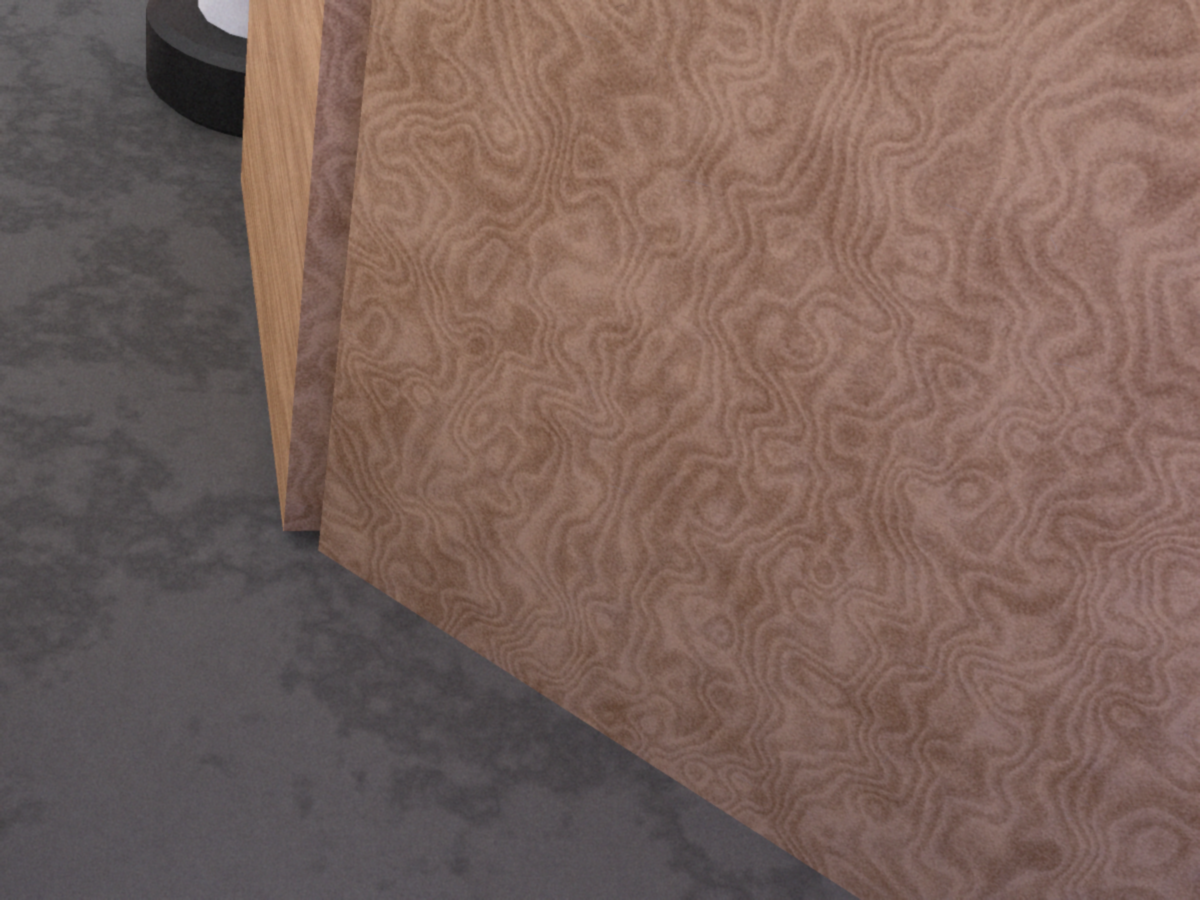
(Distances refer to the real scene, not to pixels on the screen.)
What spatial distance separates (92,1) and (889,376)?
50.9cm

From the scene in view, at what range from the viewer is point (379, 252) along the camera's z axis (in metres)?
0.395

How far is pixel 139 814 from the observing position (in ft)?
1.264

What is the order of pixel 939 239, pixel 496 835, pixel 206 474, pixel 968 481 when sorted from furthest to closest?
pixel 206 474, pixel 496 835, pixel 968 481, pixel 939 239

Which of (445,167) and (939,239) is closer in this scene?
(939,239)

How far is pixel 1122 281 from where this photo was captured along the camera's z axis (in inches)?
11.43

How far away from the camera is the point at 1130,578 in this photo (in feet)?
1.043

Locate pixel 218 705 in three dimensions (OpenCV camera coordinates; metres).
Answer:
(-0.100, 0.067, 0.415)

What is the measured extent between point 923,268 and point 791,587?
0.299ft

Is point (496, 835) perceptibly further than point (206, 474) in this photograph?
No

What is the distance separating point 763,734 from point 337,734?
4.39 inches

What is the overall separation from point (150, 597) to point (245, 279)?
0.161 m

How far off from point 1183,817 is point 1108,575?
0.060 meters

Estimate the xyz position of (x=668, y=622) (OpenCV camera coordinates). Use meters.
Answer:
(0.017, 0.043, 0.398)

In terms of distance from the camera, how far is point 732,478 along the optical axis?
364 millimetres

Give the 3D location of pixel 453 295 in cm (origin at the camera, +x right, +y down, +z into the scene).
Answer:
(-3.6, -3.8, 38.7)

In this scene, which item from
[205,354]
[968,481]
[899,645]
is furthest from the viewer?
[205,354]

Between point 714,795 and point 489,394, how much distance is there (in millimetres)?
122

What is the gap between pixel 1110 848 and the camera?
13.87 inches

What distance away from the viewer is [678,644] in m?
0.399

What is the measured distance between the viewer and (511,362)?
0.387 meters

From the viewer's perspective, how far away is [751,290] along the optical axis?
33.7 cm

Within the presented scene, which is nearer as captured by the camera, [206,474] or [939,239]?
[939,239]
